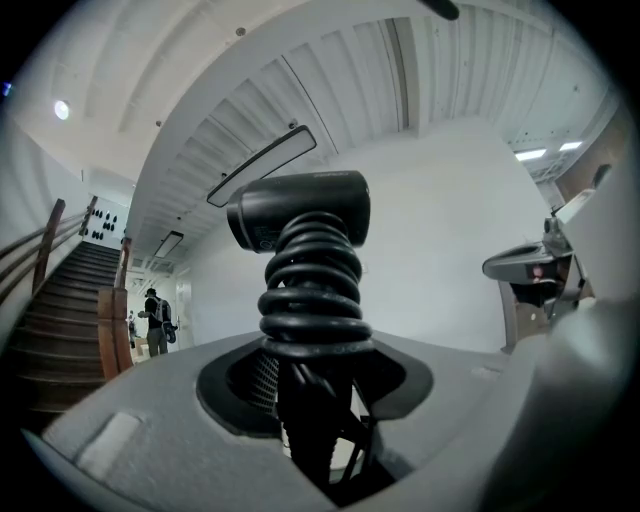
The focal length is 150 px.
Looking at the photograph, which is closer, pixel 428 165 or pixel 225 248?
pixel 428 165

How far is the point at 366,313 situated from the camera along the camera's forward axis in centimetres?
106.9

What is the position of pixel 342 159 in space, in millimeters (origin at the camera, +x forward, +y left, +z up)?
(1445, -264, 1007)

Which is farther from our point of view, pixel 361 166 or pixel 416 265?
pixel 361 166

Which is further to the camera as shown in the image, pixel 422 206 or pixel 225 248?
pixel 225 248

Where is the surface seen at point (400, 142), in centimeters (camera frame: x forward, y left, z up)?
(119.8, -83.0, 111.9)

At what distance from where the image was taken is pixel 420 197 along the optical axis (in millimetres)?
1047

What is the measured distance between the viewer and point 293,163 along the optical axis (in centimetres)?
150.8

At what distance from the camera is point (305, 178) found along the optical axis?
11.8 cm

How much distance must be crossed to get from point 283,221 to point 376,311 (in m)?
1.132

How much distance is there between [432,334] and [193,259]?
12.057 ft

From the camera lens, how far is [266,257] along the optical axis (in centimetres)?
162.7

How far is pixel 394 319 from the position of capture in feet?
3.185

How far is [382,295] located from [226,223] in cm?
235.1

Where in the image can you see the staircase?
(66, 310)

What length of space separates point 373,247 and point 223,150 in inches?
64.60

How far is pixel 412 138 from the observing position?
1150 mm

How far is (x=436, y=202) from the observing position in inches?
38.68
